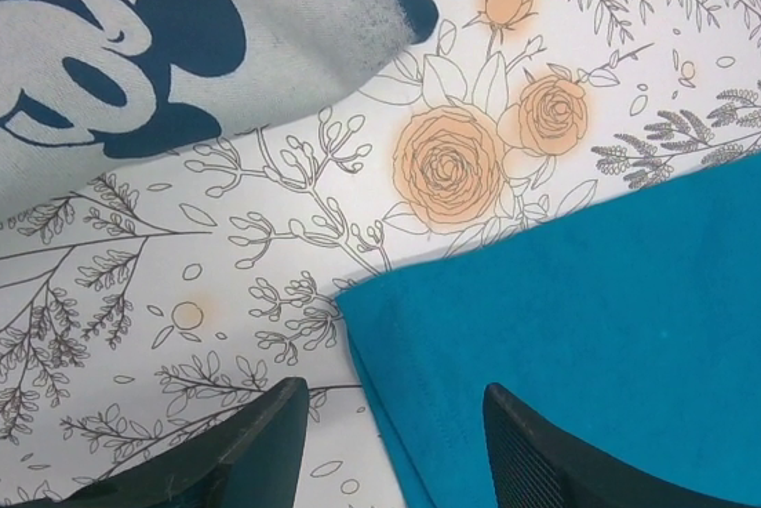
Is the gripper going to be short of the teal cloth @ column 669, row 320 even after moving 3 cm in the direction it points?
Yes.

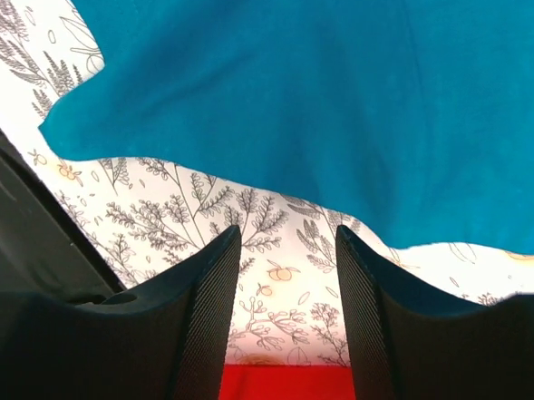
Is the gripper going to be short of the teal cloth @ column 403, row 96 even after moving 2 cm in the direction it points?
Yes.

